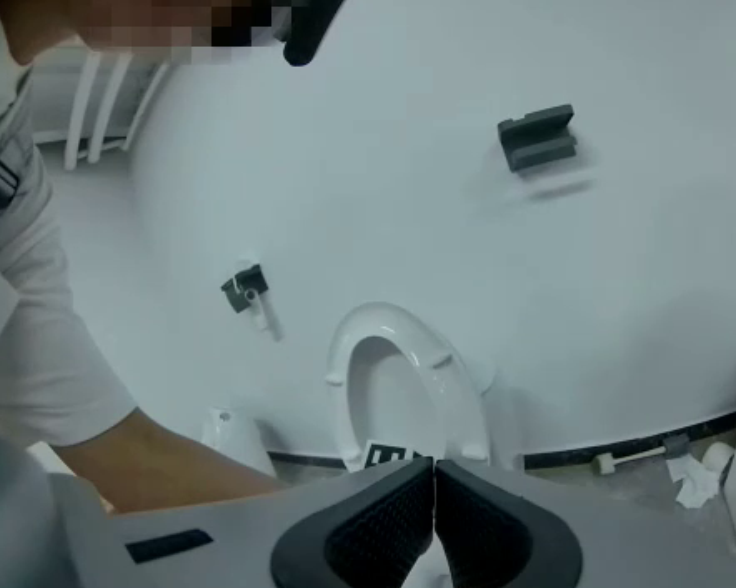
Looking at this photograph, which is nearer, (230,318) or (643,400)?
(643,400)

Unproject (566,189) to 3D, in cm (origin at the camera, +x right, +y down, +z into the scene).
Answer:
(46.1, -28.1, 47.8)

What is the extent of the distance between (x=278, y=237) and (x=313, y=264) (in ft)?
0.615

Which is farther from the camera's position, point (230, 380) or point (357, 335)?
point (230, 380)

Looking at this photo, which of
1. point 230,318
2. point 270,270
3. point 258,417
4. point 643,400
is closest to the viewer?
point 643,400

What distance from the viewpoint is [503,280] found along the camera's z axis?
1.995ft

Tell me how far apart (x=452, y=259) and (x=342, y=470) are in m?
1.255

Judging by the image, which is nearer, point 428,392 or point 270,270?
point 428,392

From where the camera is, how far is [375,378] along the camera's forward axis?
51.5 centimetres

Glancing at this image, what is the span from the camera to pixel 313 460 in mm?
1325

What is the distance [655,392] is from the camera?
40.7 centimetres

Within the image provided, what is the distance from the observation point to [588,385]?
0.528m

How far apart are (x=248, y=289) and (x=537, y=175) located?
1.047 meters

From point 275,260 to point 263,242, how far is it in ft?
0.299

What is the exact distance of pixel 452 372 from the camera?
1.363ft

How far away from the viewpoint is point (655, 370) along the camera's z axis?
1.331 ft

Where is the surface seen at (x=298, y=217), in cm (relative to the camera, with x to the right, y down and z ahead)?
(-24.3, -26.6, 89.6)

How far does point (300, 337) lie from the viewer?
105.2cm

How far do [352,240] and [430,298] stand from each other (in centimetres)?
30.7

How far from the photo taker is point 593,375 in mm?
516

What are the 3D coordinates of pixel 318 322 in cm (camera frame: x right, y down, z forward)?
(-18.9, 10.5, 97.7)

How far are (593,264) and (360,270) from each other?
0.679m

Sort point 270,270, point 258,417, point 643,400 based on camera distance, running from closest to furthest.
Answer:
point 643,400, point 270,270, point 258,417
